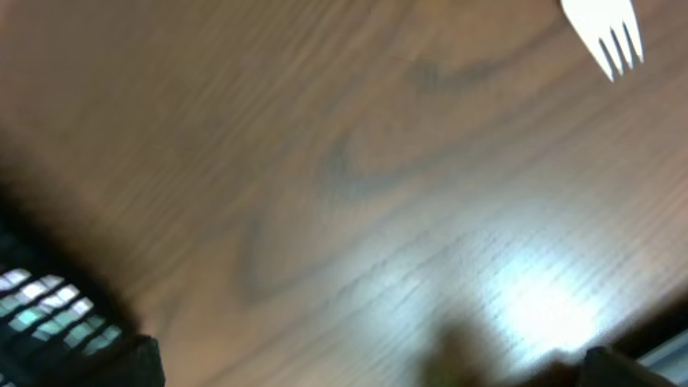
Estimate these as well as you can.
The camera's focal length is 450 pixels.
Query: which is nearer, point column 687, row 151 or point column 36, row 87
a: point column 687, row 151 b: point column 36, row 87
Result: a
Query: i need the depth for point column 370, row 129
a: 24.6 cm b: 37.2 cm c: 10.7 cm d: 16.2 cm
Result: a
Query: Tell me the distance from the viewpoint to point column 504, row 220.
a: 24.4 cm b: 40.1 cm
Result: a
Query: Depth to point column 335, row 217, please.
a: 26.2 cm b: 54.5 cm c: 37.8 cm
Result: a
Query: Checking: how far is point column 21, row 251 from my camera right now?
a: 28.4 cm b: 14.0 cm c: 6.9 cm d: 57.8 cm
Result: a
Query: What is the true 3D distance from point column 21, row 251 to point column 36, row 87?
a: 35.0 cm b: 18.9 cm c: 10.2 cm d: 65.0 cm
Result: c
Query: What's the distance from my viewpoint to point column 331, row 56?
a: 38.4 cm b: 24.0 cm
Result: b
